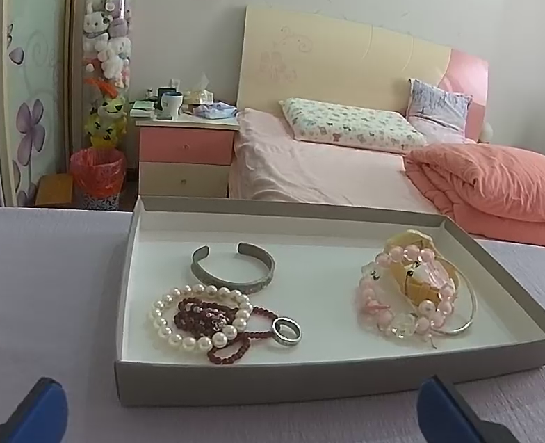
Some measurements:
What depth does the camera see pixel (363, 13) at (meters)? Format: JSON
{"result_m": 2.11}
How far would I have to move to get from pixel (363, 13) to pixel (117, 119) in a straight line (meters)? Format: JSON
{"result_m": 1.41}
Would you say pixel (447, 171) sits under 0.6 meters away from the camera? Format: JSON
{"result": false}
